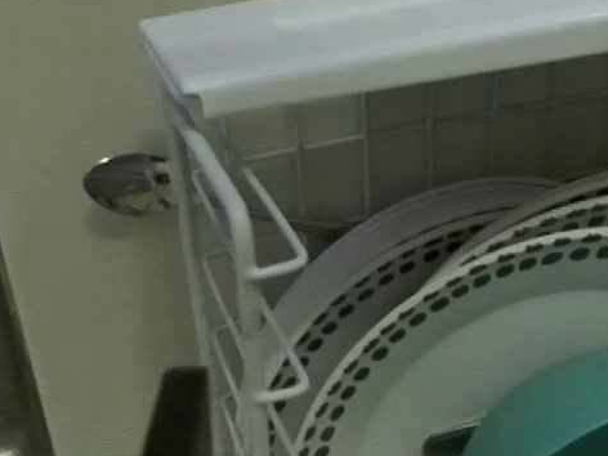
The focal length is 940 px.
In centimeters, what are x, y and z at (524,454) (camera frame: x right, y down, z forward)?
(8.7, 8.9, 36.7)

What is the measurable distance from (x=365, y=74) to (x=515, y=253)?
12.6 centimetres

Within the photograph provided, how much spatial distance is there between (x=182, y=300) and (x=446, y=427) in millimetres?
145

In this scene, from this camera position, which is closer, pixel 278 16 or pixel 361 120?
pixel 278 16

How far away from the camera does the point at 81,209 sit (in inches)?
17.36

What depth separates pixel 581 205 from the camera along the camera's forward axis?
1.372 feet

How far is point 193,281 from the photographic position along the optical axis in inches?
17.14

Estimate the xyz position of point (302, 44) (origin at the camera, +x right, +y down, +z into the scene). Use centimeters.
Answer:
(-0.1, -6.2, 32.6)

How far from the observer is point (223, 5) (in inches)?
15.31

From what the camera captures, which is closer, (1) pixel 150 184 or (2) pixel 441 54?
(2) pixel 441 54

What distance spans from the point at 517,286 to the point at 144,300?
18.2 centimetres

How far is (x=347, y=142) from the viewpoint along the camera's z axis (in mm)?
466

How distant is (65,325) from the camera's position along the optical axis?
464mm

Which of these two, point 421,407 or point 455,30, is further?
point 421,407

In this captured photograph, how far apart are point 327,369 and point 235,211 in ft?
0.576

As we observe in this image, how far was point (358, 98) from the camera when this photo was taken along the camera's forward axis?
459mm

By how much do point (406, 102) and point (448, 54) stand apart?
15.3 centimetres

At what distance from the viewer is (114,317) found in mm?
470

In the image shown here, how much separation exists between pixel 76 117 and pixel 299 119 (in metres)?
0.104

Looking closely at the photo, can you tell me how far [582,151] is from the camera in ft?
1.678

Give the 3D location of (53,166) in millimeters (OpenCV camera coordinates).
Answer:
(-114, -27, 429)

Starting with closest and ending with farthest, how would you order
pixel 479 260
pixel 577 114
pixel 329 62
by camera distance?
1. pixel 329 62
2. pixel 479 260
3. pixel 577 114

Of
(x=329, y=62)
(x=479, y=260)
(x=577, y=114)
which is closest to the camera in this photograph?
(x=329, y=62)
